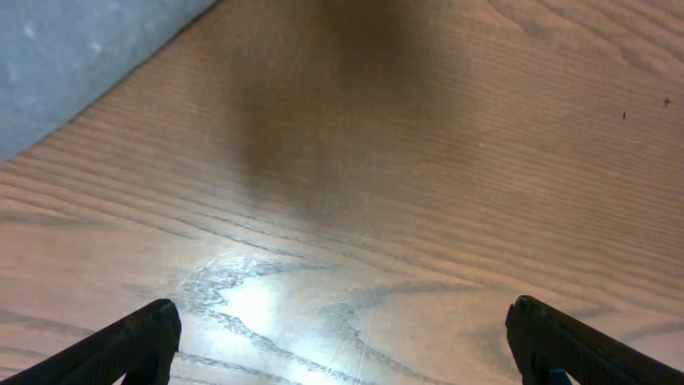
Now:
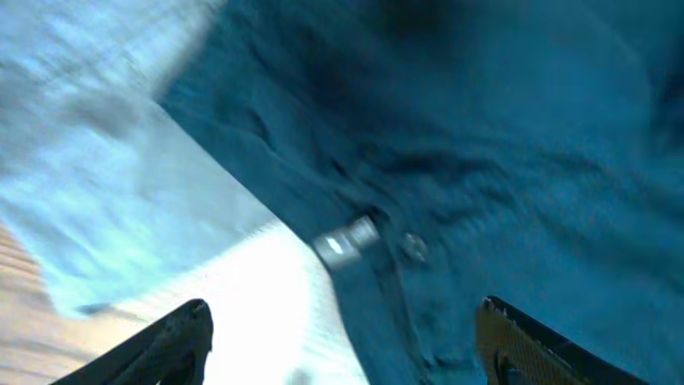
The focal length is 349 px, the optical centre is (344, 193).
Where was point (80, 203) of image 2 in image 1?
out of view
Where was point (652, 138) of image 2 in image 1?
out of view
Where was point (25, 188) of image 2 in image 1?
out of view
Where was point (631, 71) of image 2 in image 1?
out of view
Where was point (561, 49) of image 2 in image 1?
out of view
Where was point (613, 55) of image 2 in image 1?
out of view
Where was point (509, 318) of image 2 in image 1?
on the gripper
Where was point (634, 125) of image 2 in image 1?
out of view
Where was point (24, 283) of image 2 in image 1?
out of view
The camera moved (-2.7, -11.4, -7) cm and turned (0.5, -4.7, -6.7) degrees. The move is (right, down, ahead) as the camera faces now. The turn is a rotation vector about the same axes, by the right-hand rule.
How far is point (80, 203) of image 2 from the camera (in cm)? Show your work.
Same point in image 1: out of view, so can't triangulate
Depth by eye ~ 26.8 cm
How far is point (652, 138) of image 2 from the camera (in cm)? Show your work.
Same point in image 1: out of view, so can't triangulate
Depth by eye ~ 29.9 cm
